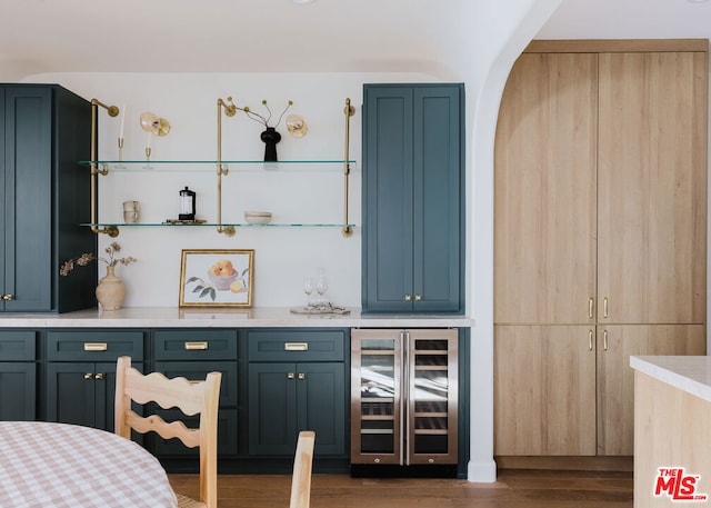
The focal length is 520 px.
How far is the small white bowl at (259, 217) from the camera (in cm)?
344.1
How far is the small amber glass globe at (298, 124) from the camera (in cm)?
352.1
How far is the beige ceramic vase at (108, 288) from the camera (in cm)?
344.5
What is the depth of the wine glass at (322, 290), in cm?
341.0
